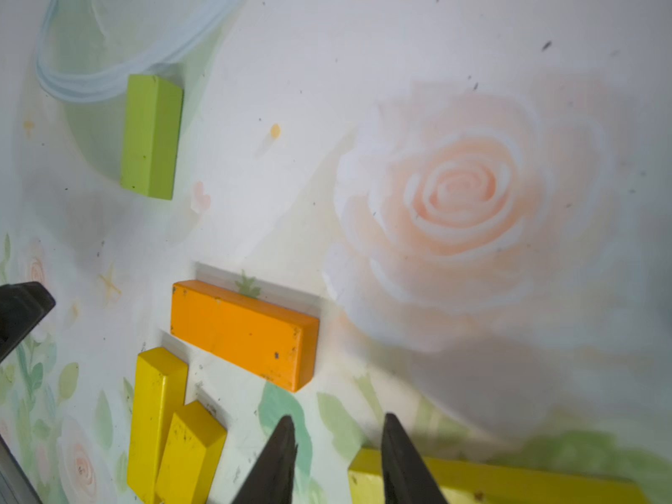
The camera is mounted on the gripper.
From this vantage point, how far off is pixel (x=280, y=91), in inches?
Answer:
The depth is 5.2 in.
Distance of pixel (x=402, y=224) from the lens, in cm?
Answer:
That's 10.8 cm.
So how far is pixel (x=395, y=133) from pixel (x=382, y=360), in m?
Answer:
About 0.084 m apart.
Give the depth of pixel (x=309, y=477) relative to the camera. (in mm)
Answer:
Depth: 136 mm.
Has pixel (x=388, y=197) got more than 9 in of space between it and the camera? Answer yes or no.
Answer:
no
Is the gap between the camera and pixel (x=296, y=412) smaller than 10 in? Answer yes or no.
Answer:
yes
